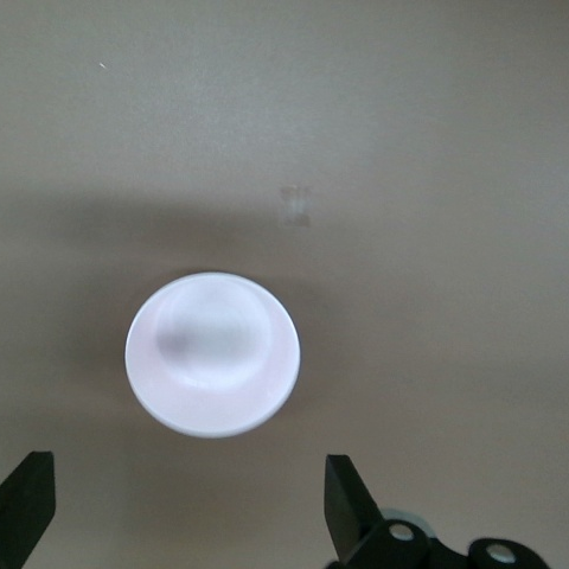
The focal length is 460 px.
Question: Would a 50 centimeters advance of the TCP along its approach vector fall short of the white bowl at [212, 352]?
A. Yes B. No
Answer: B

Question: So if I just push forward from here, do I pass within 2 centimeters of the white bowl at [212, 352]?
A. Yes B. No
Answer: A

